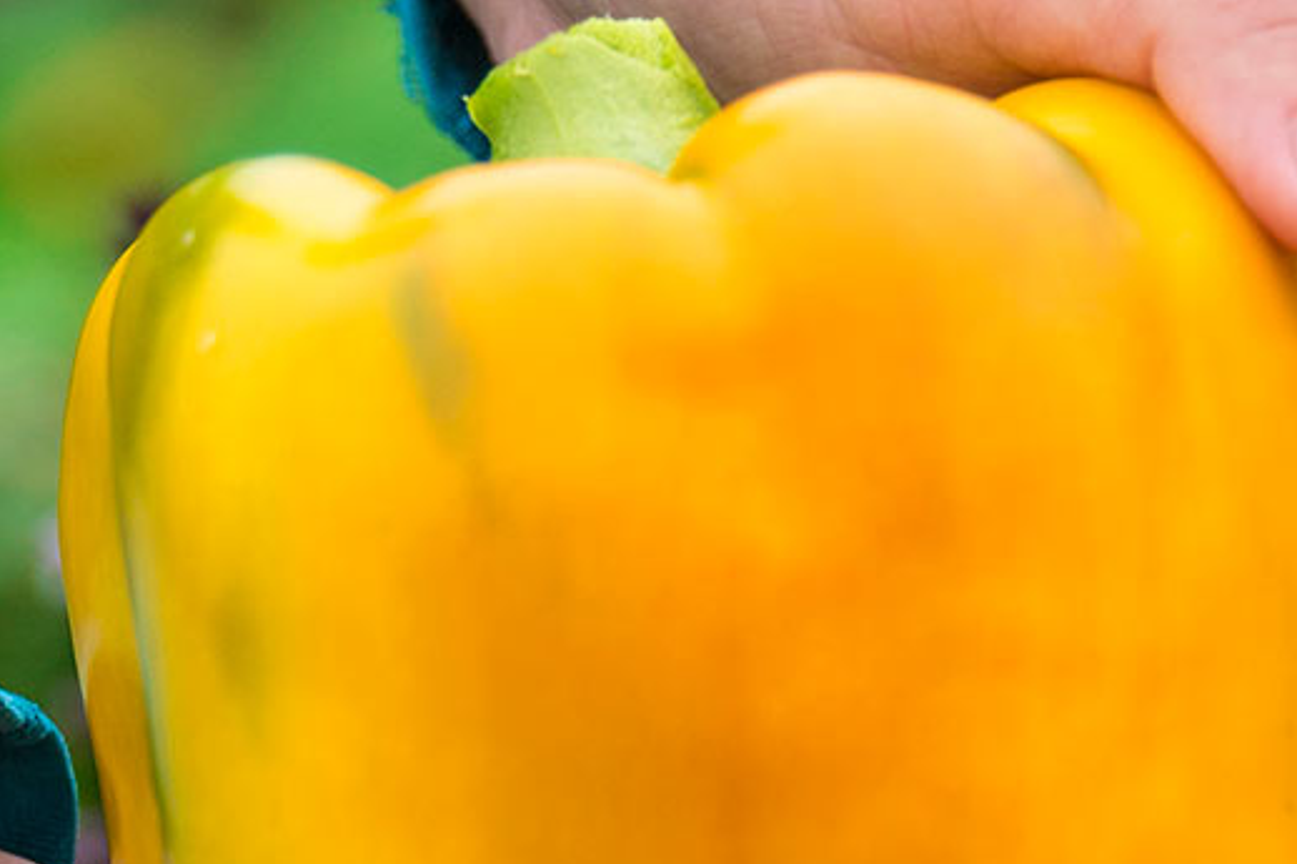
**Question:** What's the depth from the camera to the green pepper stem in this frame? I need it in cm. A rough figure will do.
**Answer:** The camera sees the green pepper stem at a depth of 43cm.

